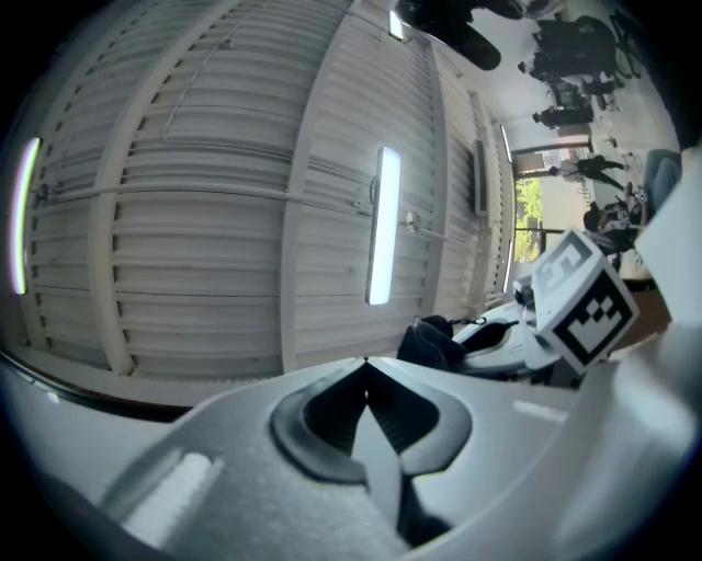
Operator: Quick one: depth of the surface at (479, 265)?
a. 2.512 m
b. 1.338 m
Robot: a
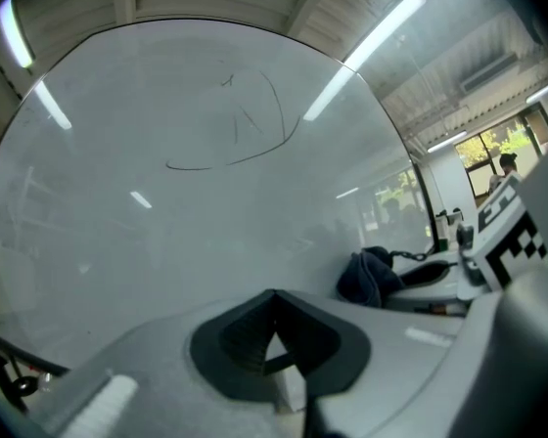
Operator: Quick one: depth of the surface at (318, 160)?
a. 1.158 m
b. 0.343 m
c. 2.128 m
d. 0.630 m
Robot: b
